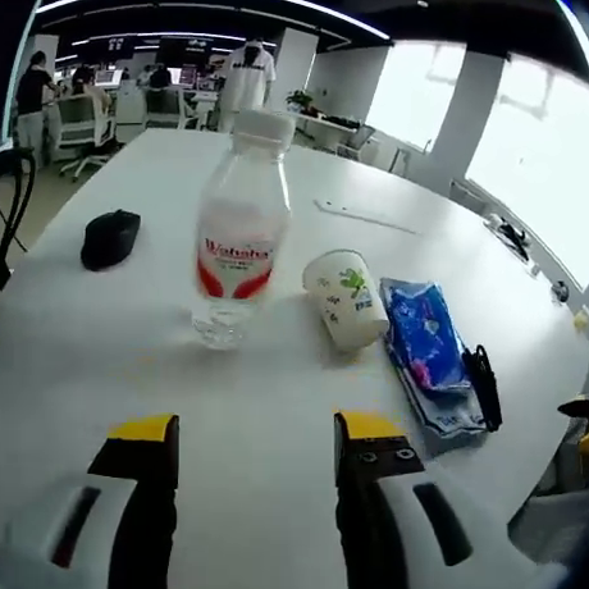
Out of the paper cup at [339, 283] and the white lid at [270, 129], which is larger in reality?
the paper cup
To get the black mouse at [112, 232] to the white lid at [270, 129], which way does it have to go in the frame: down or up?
up
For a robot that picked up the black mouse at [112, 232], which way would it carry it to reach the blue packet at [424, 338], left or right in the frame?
right
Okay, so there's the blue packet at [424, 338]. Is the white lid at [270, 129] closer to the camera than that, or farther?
closer
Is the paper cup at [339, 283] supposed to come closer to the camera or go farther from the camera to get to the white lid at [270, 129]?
closer
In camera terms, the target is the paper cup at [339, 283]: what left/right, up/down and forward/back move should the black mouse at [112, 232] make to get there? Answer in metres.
0.23 m right / 0.06 m down / 0.02 m back
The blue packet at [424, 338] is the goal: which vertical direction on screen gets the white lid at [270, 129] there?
down
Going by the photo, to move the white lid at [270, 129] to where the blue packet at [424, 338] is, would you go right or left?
right
